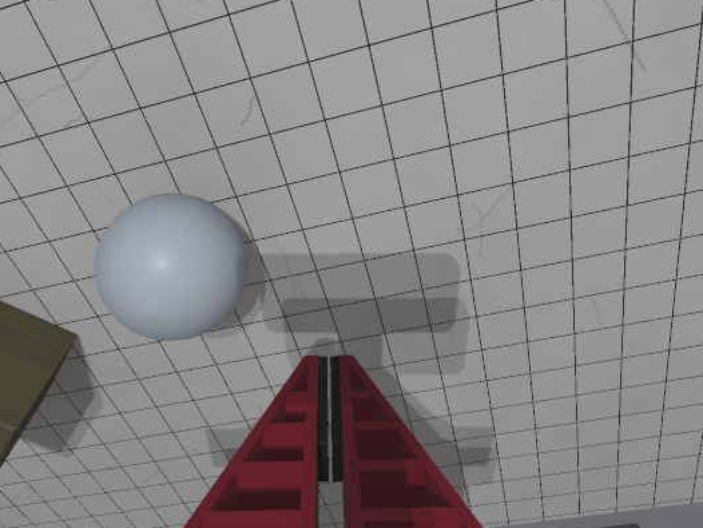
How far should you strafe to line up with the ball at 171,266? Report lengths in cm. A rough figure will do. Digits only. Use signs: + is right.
-4

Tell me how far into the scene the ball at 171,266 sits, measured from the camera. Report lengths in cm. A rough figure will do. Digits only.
13

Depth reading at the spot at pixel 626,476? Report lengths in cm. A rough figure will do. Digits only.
23

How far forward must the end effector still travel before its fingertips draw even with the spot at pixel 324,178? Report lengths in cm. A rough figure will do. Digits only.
4

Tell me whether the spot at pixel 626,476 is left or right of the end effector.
right

